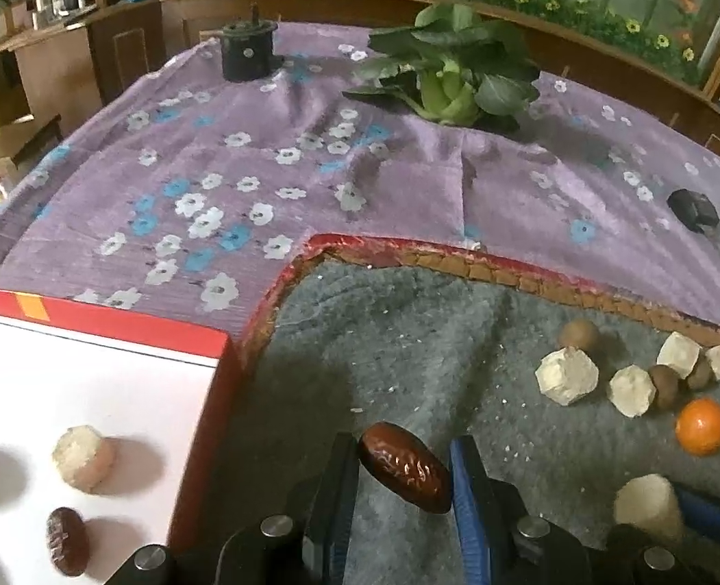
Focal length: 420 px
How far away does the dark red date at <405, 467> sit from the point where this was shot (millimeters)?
The dark red date at <405, 467> sits about 109 millimeters away.

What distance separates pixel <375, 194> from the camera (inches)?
Roughly 11.6 inches from the viewpoint.

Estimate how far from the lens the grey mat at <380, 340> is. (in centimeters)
21.0 centimeters, roughly.

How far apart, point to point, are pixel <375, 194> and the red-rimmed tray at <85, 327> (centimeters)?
Roughly 20.5 centimeters.

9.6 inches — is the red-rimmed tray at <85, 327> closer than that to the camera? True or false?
True

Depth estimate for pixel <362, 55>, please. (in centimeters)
That's 48.4 centimeters.

